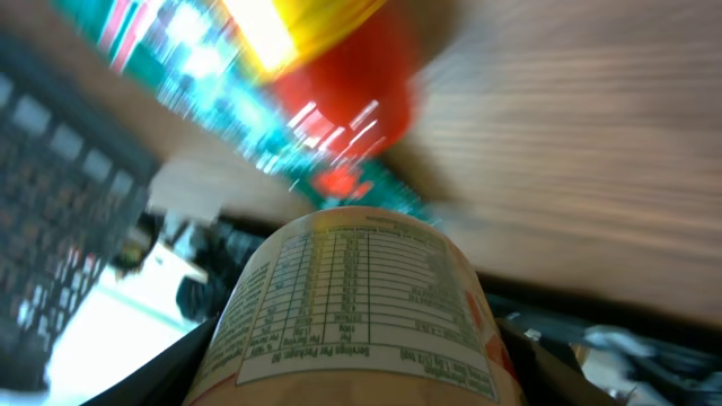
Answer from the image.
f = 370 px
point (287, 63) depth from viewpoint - 13.2 cm
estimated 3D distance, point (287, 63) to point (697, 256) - 24.1 cm
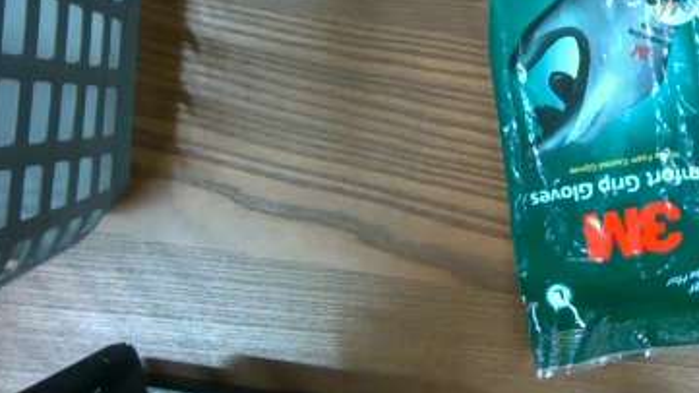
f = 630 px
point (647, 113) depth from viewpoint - 33.2 cm
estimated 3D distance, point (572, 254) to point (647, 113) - 9.3 cm
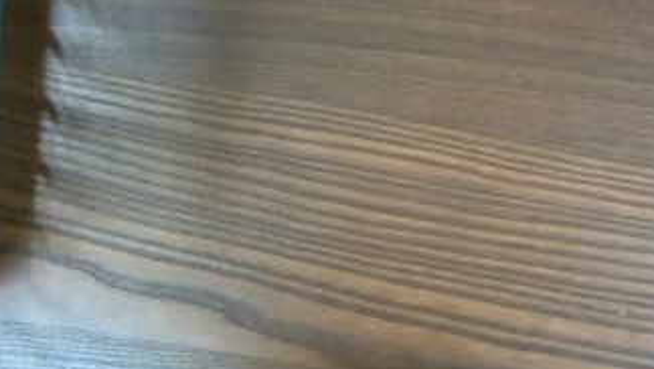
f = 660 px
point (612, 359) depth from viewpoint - 38.1 cm
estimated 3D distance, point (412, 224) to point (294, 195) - 7.0 cm
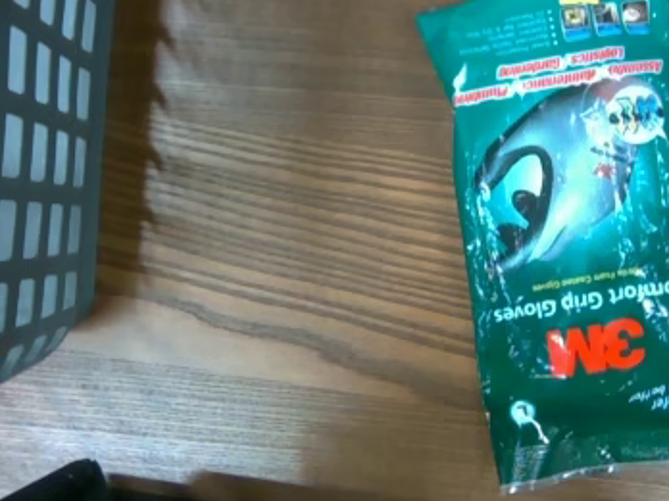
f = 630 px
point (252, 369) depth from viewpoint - 39.6 cm
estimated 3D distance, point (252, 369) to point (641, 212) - 25.0 cm
